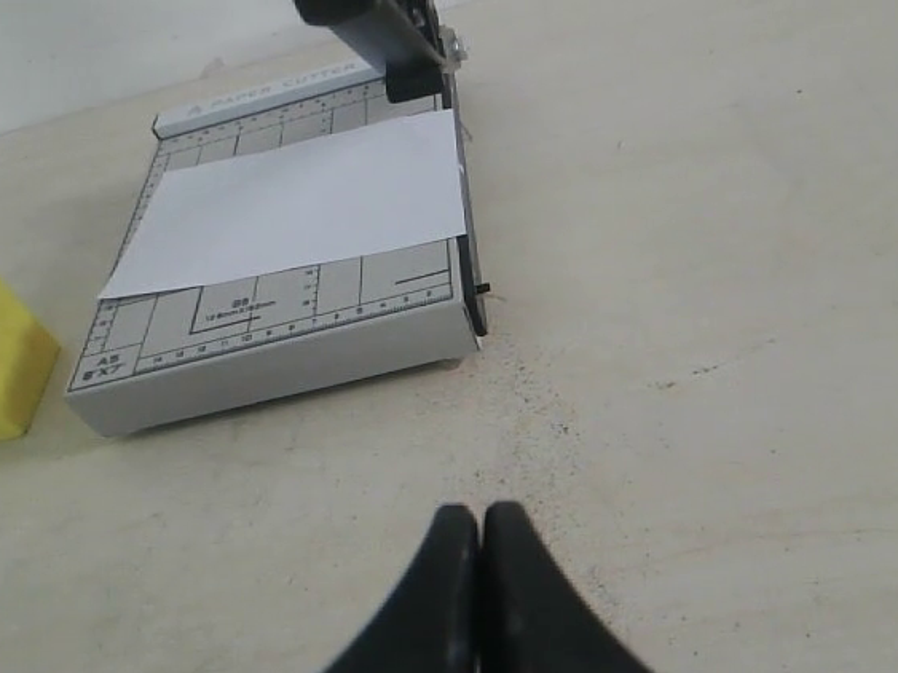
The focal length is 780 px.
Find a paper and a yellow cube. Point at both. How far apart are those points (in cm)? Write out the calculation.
Paper: at (370, 190), depth ≈ 38.6 cm
Yellow cube: at (16, 351), depth ≈ 39.1 cm
Difference in the image plane ≈ 19.2 cm
Depth difference = 39.1 − 38.6 = 0.5 cm
Straight-line distance = √(difference in the image plane² + depth difference²) = √(19.2² + 0.5²) = 19.2 cm
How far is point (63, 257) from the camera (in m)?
0.49
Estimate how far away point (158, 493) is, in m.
0.34
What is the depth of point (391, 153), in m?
0.40
